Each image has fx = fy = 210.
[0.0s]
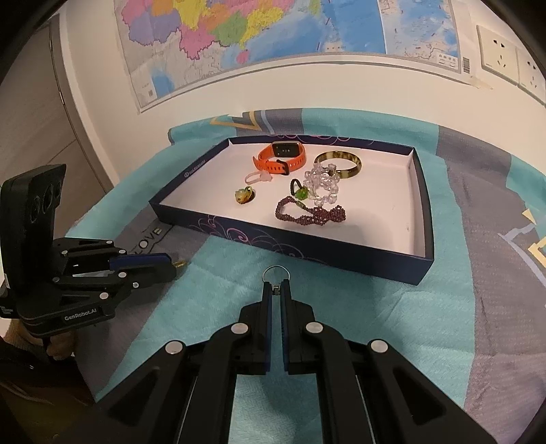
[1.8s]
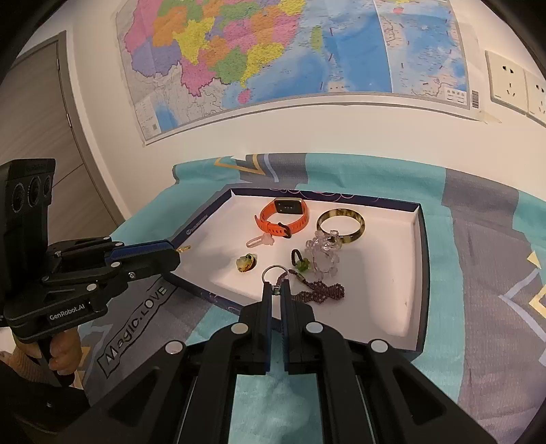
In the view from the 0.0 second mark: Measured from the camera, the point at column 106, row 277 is one hundred seventeen millimetres away.
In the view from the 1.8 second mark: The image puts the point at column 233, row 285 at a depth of two hundred twenty-four millimetres.
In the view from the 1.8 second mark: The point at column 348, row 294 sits one hundred eighty-three millimetres from the camera.
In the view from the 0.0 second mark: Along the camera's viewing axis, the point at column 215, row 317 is one hundred forty-five millimetres out.
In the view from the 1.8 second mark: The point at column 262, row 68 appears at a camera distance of two hundred ninety-three millimetres.
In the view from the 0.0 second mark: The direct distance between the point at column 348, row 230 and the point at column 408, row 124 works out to two hundred fifty-five millimetres.
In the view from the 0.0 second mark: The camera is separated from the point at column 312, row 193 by two hundred thirteen millimetres.
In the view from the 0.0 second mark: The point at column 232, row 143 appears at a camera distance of three hundred thirty-five millimetres.
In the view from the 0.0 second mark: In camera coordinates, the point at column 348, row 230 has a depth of one hundred seventy-six millimetres.
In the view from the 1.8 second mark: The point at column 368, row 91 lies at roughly two hundred forty-five millimetres from the camera.
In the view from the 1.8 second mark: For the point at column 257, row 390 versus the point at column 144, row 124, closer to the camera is the point at column 257, row 390.
